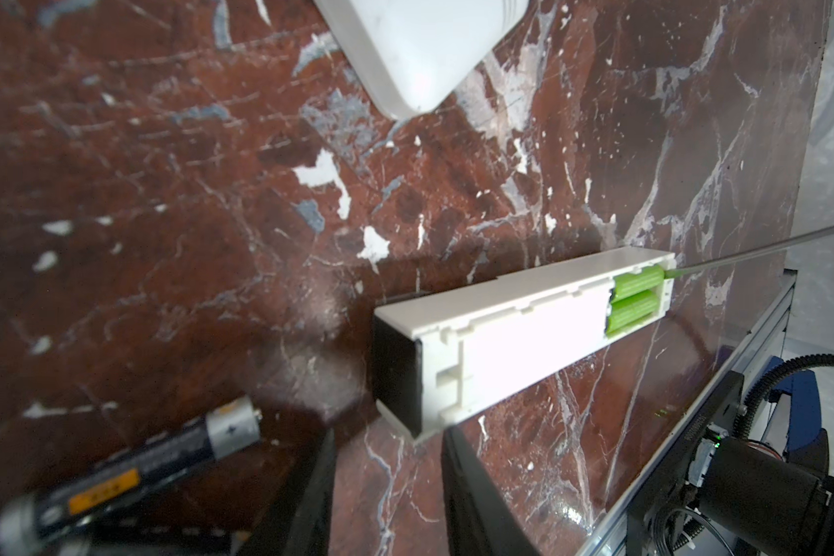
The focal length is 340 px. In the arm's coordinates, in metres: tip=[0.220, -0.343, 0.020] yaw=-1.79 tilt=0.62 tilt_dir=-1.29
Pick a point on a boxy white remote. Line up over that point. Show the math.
Boxy white remote: pixel (507, 341)
Spot straight below the gripper: (364, 425)
Gap right in the image ≈ 0.032 m
Gap up in the image ≈ 0.029 m
Image right, in the arm's axes = (cos(yaw), sin(yaw)) = (cos(-1.79), sin(-1.79)) = (-0.217, -0.976)
Image up, in the arm's axes = (-sin(yaw), cos(yaw)) = (0.976, -0.217)
Move = gap right * image right + gap up * image up = 0.032 * (-0.217, -0.976) + 0.029 * (0.976, -0.217) = (0.021, -0.038) m
Goal = tip + move = (0.220, -0.343) + (0.021, -0.038) = (0.241, -0.381) m
Length of the move = sqrt(0.021^2 + (-0.038)^2) = 0.043 m
Already lined up (within 0.02 m)? 0.043 >= 0.02, so no
